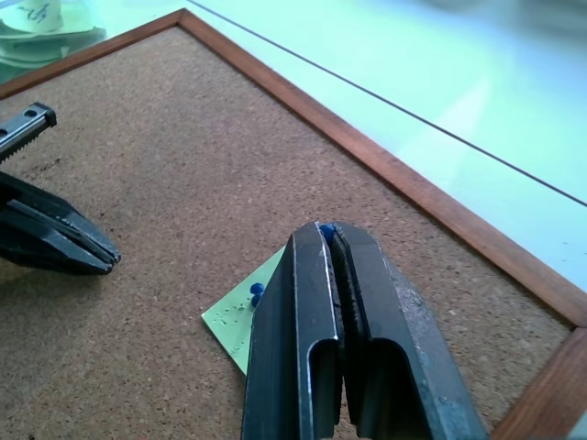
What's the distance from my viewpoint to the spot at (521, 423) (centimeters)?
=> 13.9 cm
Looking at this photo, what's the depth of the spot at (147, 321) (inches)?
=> 6.9 in
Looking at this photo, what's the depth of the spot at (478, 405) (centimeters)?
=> 14.5 cm
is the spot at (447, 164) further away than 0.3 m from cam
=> No
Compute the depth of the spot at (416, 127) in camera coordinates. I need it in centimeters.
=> 24.6 cm
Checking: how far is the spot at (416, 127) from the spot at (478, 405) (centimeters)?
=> 17.2 cm
